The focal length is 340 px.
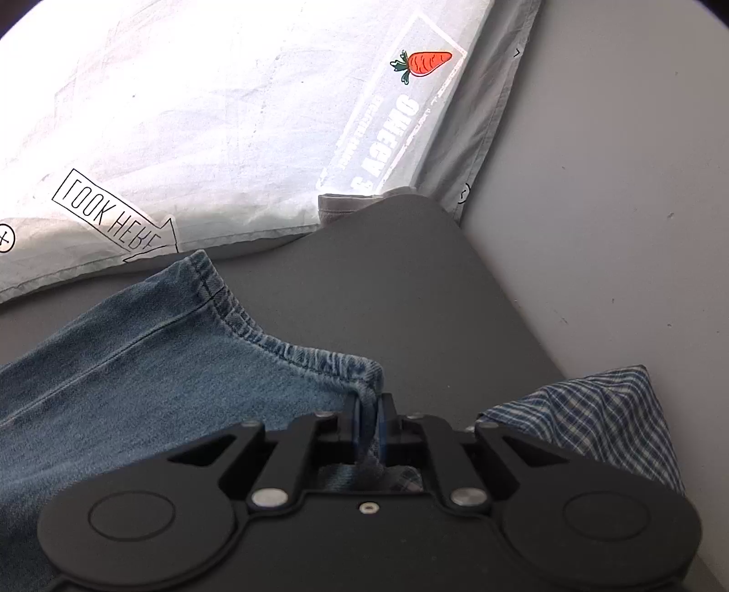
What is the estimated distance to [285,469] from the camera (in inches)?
2.59

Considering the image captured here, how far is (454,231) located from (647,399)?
0.239 metres

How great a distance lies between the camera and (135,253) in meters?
0.237

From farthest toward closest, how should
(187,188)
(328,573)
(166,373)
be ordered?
(187,188)
(166,373)
(328,573)

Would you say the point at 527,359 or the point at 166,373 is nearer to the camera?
the point at 166,373

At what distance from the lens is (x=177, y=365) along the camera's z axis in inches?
6.43

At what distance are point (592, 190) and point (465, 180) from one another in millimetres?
138

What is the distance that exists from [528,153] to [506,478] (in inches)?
12.44

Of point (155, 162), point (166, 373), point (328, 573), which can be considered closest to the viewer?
point (328, 573)

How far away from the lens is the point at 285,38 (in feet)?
0.614

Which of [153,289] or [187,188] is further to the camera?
[187,188]

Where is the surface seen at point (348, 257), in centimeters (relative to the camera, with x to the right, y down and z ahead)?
(-2.1, -5.5, 31.0)

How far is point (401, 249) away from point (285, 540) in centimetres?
28.9

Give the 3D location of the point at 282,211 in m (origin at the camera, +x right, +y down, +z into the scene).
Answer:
(-0.088, -0.103, 0.316)

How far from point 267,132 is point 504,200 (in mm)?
236

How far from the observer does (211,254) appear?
0.276 m

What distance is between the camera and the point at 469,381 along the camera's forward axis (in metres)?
0.253

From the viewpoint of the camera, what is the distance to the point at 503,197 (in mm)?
314

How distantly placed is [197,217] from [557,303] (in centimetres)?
34.3

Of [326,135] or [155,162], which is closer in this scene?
[155,162]

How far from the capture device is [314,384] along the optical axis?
0.162 meters

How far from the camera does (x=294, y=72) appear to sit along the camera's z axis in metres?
0.216

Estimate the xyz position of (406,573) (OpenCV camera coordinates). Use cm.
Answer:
(0.5, 3.7, 3.9)
